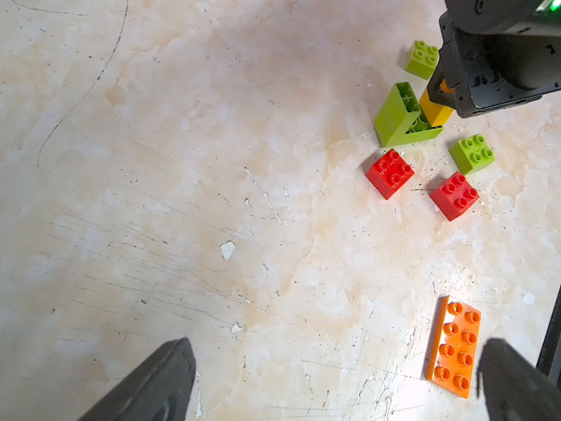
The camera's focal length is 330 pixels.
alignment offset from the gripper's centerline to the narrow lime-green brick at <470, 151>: right: 5.7 inches, down: 1.9 inches
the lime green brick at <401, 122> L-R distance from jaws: right: 2.6 inches
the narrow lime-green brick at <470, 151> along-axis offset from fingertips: 9.9 inches
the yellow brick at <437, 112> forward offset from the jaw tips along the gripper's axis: 9.6 inches
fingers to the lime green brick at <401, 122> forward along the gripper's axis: 8.9 inches
